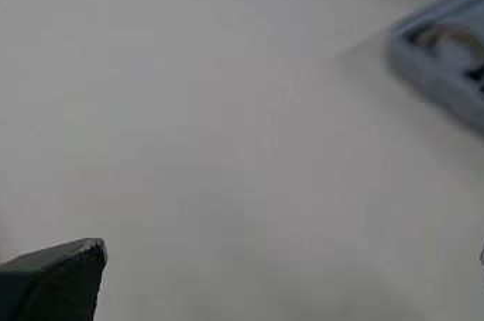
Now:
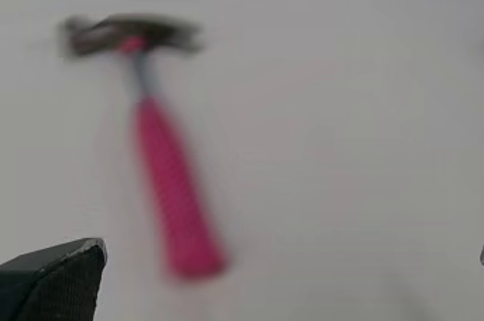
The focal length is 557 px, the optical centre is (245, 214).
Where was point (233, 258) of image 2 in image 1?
hidden
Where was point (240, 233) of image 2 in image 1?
hidden
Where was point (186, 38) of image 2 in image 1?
out of view
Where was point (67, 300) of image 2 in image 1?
on the gripper
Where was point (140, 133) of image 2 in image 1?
out of view
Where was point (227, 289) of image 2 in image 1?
out of view
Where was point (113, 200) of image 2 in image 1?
out of view
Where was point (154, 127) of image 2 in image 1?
out of view
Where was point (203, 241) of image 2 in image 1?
out of view
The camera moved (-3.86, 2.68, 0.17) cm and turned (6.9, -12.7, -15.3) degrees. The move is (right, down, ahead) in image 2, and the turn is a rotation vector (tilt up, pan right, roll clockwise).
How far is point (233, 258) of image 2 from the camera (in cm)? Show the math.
Same point in image 1: hidden, so can't triangulate
Depth by eye ~ 21.2 cm
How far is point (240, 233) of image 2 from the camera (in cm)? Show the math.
Same point in image 1: hidden, so can't triangulate
Depth by eye ~ 21.9 cm
